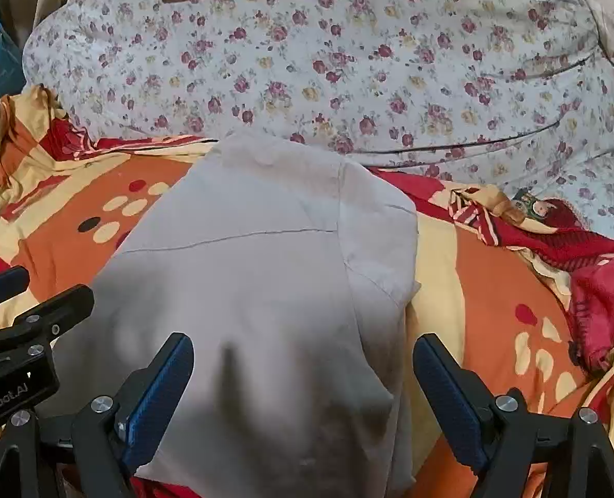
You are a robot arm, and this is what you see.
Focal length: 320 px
Input: in the picture how much farther away the surface at (540, 143) is than the surface at (362, 435)
Output: That's about 12.3 inches.
Input: Which is further off, the surface at (414, 65) or the surface at (381, 460)?
Output: The surface at (414, 65) is the more distant one.
Input: camera distance: the surface at (347, 471) less than the surface at (428, 252)?
Output: yes
Input: Looking at this photo, what's the depth of the surface at (151, 91)?
Output: I'd say 20.4 inches.
Input: Estimate the true distance between the surface at (151, 91) and the surface at (428, 252).
Output: Around 22.4 inches, point to point.
